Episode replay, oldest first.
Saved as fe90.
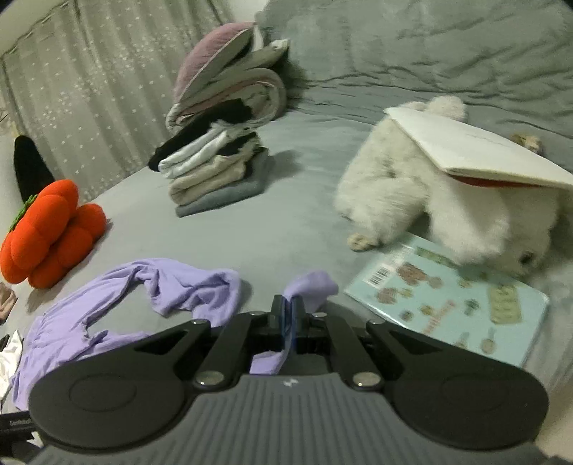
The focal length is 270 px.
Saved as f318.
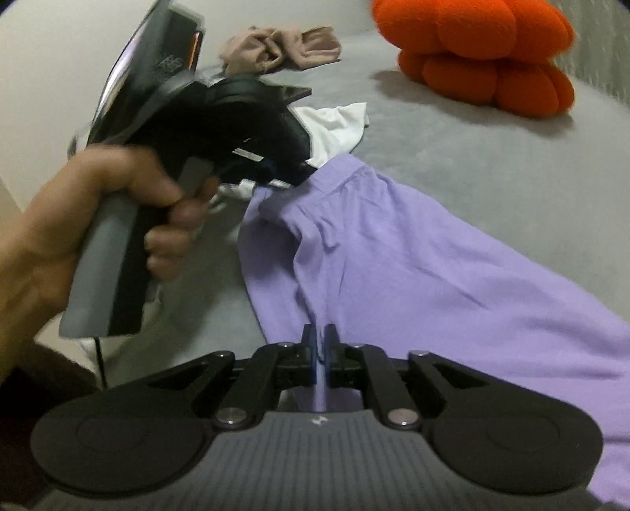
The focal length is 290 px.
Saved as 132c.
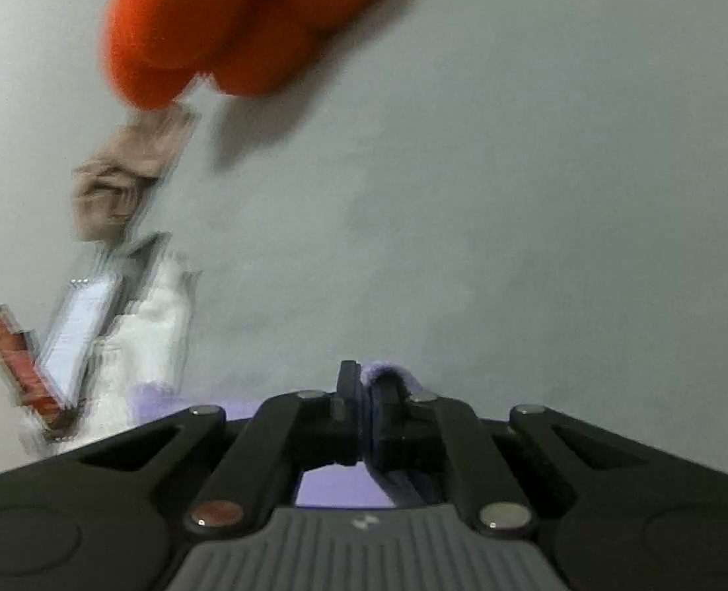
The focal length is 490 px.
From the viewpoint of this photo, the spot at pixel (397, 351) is one hundred ninety-nine millimetres away.
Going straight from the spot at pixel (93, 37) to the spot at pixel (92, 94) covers two hundred forty-nine millimetres.
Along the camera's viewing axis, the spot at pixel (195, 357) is three hundred forty-eight millimetres out.
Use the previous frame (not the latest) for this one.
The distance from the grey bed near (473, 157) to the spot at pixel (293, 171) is one hundred ninety-five millimetres.
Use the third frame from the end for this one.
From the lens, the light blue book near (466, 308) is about one hundred sixty millimetres away.
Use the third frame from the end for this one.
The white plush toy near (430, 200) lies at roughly one hundred eighty-eight millimetres from the camera.
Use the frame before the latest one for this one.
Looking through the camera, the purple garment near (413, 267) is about one hundred sixty millimetres away.
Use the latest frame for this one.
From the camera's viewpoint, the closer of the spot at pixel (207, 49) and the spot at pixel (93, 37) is the spot at pixel (207, 49).
